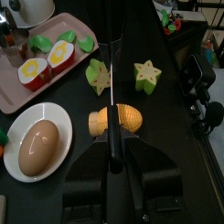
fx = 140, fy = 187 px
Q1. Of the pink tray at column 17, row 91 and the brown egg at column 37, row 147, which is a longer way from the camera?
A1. the pink tray

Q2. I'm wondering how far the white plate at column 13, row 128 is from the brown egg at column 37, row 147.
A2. 3.1 in

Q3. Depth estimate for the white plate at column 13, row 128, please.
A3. 8.8 in

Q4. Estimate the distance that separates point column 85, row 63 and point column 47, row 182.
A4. 7.3 in

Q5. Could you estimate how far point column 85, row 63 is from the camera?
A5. 11.9 in

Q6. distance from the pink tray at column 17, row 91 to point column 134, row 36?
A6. 10.5 in

